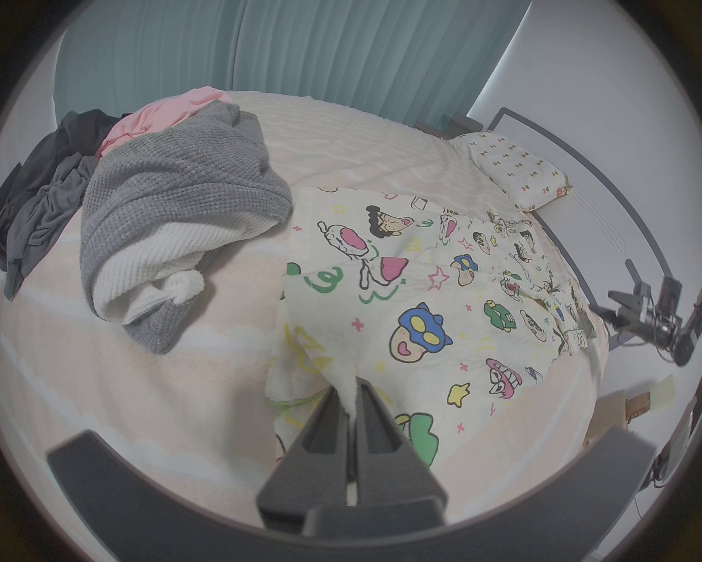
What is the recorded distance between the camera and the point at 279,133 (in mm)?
302

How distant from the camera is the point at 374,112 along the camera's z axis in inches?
40.90

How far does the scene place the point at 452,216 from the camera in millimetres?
253

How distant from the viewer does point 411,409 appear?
93 millimetres

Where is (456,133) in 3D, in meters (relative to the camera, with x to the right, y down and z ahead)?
(0.787, -1.093, 1.067)

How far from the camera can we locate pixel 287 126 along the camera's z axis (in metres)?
0.34

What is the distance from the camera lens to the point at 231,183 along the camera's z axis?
102 millimetres

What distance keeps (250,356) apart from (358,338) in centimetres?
6.6

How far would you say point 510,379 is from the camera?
0.395 feet

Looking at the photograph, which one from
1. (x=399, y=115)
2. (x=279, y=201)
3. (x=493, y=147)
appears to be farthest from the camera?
(x=399, y=115)

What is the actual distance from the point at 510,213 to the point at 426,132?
3.524 ft

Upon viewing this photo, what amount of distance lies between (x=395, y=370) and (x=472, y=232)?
0.27m

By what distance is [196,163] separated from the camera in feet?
0.28

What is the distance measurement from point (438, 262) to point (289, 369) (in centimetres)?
17.5

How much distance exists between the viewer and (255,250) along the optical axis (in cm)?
14.3

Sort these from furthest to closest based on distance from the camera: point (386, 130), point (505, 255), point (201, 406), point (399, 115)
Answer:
point (399, 115) > point (386, 130) > point (505, 255) > point (201, 406)

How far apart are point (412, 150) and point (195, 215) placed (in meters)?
0.61

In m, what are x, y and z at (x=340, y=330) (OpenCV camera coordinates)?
(-0.005, 0.028, 0.102)

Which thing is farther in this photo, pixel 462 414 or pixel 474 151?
pixel 474 151

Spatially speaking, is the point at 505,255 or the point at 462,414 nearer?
the point at 462,414

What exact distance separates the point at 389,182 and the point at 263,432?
0.33m

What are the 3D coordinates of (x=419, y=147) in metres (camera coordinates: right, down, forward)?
(0.246, -0.475, 0.566)
